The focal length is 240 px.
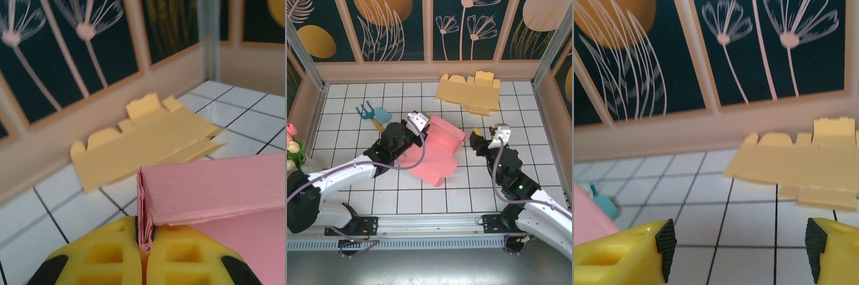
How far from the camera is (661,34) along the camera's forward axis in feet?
1.870

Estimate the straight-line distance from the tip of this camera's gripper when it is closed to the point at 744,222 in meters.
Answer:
0.353

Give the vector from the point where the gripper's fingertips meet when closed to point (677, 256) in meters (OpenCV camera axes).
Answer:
(-0.075, 0.159, 0.309)

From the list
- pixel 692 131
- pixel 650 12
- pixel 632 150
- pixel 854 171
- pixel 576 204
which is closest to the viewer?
pixel 576 204

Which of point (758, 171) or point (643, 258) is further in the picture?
point (758, 171)

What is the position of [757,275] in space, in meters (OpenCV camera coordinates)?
(0.060, 0.194, 0.335)

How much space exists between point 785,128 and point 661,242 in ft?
1.906

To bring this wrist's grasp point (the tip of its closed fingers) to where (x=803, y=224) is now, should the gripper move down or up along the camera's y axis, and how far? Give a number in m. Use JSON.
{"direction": "down", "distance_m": 0.104}

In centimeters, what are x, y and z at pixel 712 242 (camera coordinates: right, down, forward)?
(-0.7, 17.4, 40.7)

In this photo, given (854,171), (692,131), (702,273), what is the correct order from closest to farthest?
(702,273), (854,171), (692,131)

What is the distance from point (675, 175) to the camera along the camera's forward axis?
23.97 inches

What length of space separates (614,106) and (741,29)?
432 millimetres

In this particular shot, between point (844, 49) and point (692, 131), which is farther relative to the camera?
point (692, 131)

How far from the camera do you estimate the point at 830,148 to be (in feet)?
1.746

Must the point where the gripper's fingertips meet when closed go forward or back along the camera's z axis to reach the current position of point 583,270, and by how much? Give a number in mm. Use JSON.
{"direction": "back", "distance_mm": 32}

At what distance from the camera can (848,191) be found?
411 mm

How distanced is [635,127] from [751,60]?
407mm

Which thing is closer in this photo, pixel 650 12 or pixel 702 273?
pixel 702 273

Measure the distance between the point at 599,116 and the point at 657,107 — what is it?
8.00 inches

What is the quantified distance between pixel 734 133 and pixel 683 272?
38.7cm

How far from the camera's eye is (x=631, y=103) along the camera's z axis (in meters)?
0.694

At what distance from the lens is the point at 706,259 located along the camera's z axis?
38.2 centimetres

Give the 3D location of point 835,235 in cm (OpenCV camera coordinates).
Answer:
(3.7, 2.9, 7.0)

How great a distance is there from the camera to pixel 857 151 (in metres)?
0.496

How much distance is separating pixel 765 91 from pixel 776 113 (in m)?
0.066

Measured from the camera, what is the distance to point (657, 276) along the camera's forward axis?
0.078 metres

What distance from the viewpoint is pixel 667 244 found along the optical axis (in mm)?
87
